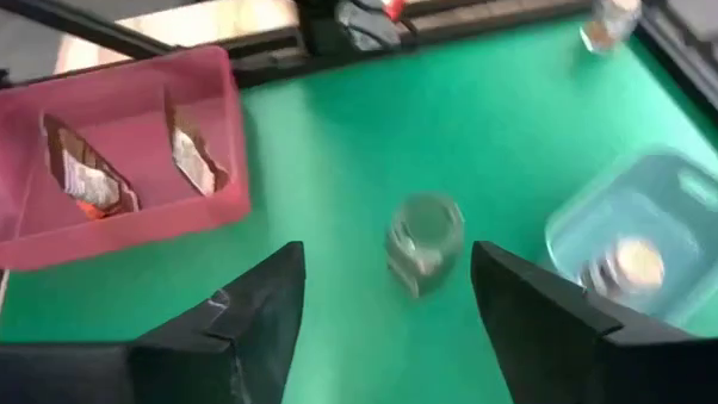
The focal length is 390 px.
What's the depth of the spot at pixel 98,48 in this frame? I need it in cm. Tell me briefly.
Answer:
I'd say 49.3 cm.
What depth does the camera see the spot at pixel 600,160 at? I need it in cm. Tell me briefly.
Answer:
Roughly 38.4 cm from the viewpoint.
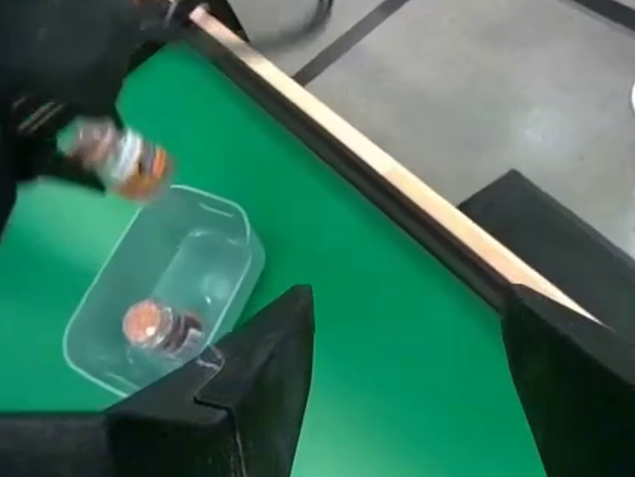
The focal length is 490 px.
What's the depth of the spot at pixel 323,82 in this frame? I need it in cm. Tell me briefly.
Answer:
I'd say 162.9 cm.
What depth does the camera see the spot at pixel 6,115 at? I need it in cm. Tell me briefly.
Answer:
Roughly 23.9 cm from the viewpoint.
